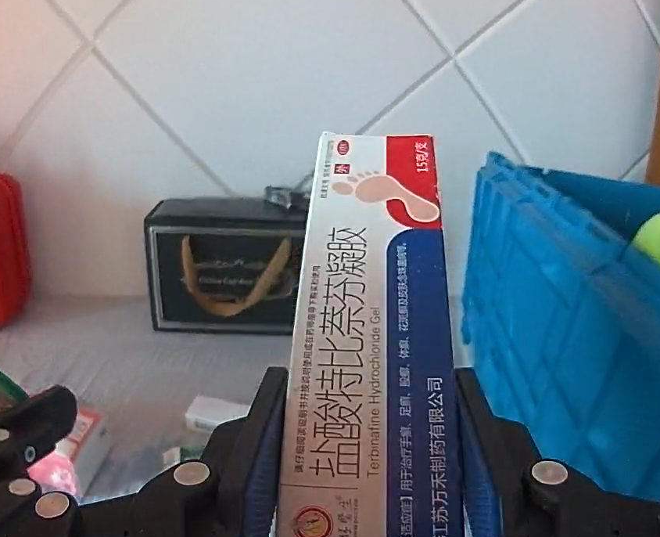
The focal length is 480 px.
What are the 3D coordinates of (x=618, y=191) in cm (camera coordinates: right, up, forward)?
(38.3, 10.2, 55.5)

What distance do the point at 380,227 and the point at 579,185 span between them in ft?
1.77

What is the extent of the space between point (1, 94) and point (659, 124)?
1.19 metres

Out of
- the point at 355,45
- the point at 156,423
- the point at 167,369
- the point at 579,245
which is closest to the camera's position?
the point at 579,245

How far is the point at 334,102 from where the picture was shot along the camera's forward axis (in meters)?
0.73

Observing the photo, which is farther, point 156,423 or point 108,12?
point 108,12

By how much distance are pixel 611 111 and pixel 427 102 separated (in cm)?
38.6

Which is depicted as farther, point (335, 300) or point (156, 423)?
point (156, 423)

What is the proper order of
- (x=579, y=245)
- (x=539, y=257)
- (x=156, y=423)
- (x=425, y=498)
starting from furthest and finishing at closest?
(x=156, y=423) > (x=539, y=257) > (x=579, y=245) > (x=425, y=498)

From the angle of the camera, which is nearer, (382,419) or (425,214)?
(382,419)

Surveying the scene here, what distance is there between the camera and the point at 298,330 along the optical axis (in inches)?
4.50

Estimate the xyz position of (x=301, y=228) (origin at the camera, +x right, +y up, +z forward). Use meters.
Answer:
(-0.039, 0.055, 0.657)

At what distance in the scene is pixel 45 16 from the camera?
2.002 ft

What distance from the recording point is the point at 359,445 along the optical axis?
96mm

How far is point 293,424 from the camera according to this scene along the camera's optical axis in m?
0.10

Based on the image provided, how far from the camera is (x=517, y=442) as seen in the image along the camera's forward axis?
8.5 cm

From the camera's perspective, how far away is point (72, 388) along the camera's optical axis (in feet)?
1.80

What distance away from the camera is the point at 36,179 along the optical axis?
709 millimetres

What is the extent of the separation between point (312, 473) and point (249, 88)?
70.2cm

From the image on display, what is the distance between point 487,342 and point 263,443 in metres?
0.37

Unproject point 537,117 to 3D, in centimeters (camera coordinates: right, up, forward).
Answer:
(36.7, 27.0, 77.1)

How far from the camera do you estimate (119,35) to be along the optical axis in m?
0.65

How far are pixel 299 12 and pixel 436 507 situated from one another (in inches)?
28.89
